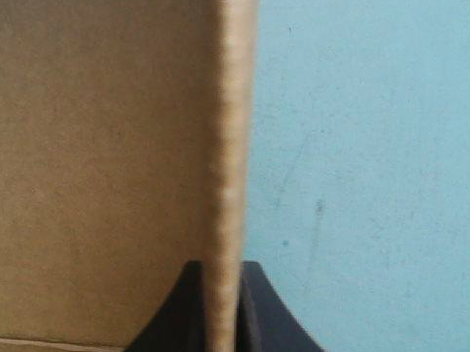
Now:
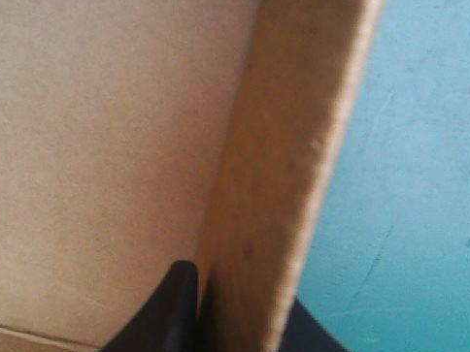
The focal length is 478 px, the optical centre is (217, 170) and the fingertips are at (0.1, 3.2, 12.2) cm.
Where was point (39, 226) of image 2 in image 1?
[51, 242]
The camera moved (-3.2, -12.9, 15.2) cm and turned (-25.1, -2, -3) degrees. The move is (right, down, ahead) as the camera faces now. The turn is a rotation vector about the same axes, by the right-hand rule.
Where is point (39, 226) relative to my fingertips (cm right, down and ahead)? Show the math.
Same point in image 1: (51, 242)
Lens distortion: small
Without the rotation = (51, 242) rotated by (25.1, 2, 3) degrees = (66, 20)
Disparity in y = 20 − 226 = -206 px
Pixels from centre = 20 − 170 = -150 px
Depth = (focal length × move down − pixels from centre × move ahead) / disparity = (478 × (-12.9) − (-150) × 15.2) / (-206) = (-6166.2 − (-2280)) / (-206) = -3886.2 / (-206) = 18.9 cm
Right of the camera = (x − centre x) × depth / focal length = (39 − 217) × 18.9 / 478 = -7.0 cm
Down from the camera = (y − centre y) × depth / focal length = (226 − 170) × 18.9 / 478 = 2.2 cm
From the fingertips = (right, down, depth) − fingertips = (-7.0, 2.2, 18.9) − (0.1, 3.2, 12.2) = (-7.1, -1.0, 6.7) cm
Between the fingers? no
